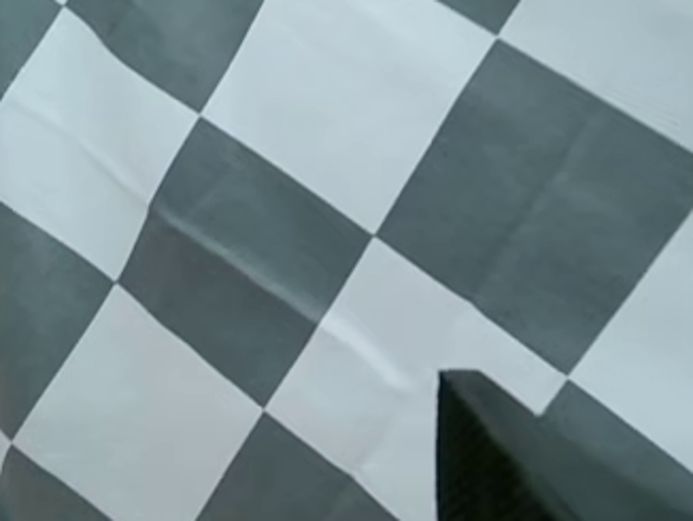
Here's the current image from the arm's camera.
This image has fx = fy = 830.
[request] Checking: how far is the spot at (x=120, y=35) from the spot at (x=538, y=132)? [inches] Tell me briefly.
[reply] ~12.4 in
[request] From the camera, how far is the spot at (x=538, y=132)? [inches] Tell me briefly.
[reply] The depth is 20.3 in.
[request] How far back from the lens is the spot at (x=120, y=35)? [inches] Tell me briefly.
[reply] 23.6 in.
